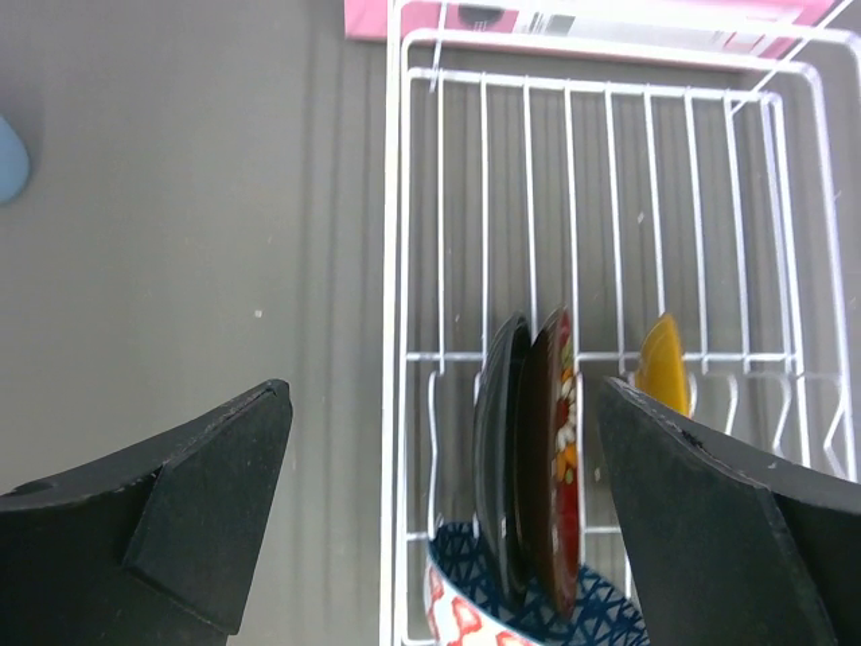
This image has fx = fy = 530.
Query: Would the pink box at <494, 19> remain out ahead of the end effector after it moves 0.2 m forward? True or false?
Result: True
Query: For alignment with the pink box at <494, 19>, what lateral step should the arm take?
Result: 0.03 m to the right
